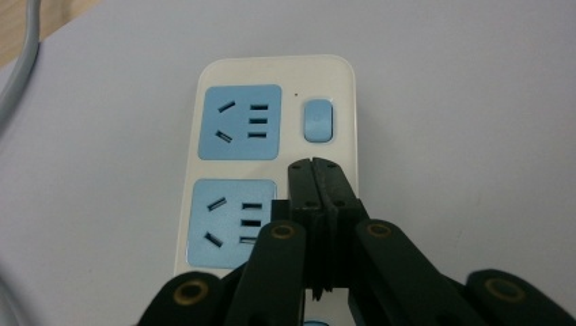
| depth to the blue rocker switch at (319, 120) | 11.9 cm |
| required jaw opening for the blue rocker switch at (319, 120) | 1.1 cm |
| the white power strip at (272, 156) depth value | 11.8 cm |
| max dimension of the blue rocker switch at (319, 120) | 1.8 cm |
